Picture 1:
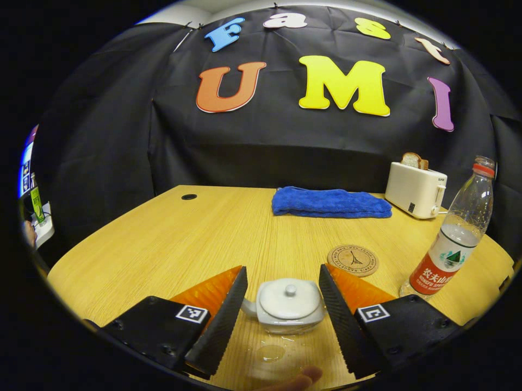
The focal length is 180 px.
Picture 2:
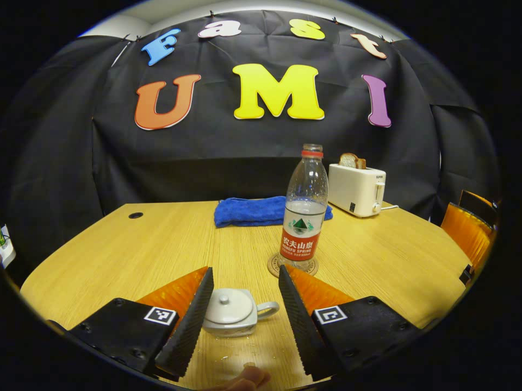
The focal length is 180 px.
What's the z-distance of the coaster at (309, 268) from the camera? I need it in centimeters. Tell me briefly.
25.6 centimetres, roughly.
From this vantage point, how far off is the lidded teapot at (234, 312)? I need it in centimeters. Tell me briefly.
Around 11.2 centimetres.
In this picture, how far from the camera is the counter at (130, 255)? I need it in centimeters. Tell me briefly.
The depth is 25.2 centimetres.
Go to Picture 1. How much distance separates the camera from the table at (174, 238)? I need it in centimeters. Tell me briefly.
The depth is 29.5 centimetres.
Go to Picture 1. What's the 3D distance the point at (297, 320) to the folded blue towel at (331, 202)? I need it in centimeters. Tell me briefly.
I get 35.8 centimetres.
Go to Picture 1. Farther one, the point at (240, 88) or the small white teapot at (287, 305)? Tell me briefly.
Probably the point at (240, 88).
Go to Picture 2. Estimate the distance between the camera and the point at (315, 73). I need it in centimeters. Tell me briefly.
The camera is 49.7 centimetres from the point at (315, 73).
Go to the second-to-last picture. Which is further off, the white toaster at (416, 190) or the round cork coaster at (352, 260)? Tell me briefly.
The farther one is the white toaster.
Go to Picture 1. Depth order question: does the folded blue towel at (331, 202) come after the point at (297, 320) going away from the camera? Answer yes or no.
yes
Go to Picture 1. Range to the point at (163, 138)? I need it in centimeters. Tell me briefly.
Maybe 65.2 centimetres.
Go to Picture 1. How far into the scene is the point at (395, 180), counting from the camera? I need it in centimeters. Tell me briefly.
41.8 centimetres or so.
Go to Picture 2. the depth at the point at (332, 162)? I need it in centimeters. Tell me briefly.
Close to 59.5 centimetres.
